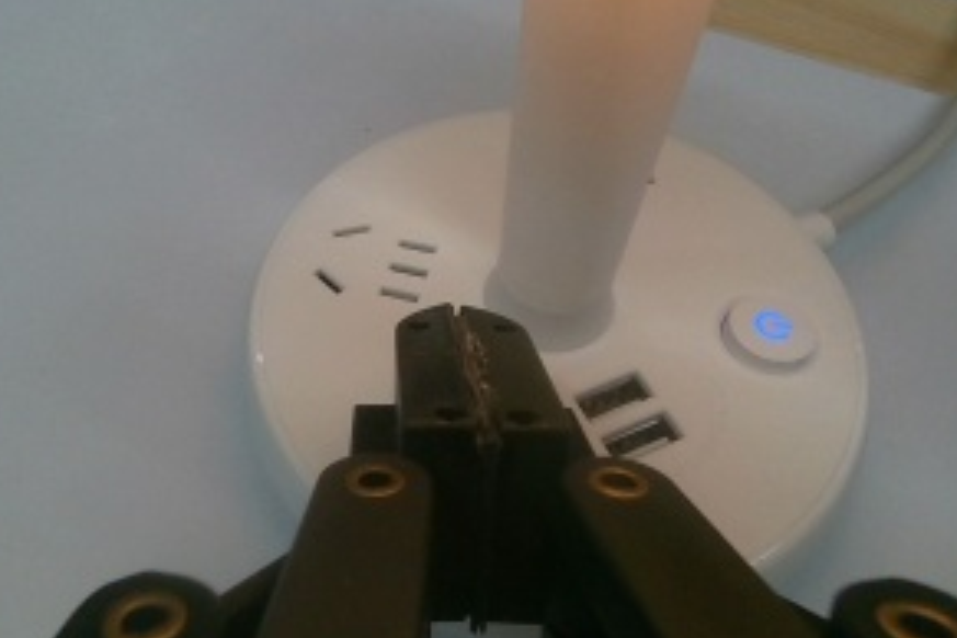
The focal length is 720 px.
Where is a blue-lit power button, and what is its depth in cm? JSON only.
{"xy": [771, 333], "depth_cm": 12.8}
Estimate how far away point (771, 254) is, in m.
0.140
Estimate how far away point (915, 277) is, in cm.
17.3
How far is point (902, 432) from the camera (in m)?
0.150
